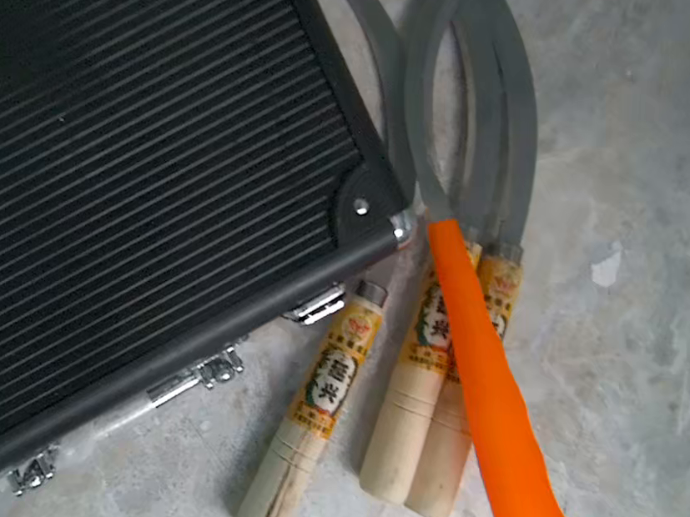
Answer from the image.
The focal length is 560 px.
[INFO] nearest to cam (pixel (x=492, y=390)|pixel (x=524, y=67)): pixel (x=492, y=390)
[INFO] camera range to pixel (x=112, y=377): 209 mm
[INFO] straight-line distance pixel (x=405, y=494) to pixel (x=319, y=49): 203 mm
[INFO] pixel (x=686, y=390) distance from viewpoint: 373 mm
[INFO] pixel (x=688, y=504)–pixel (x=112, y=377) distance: 329 mm
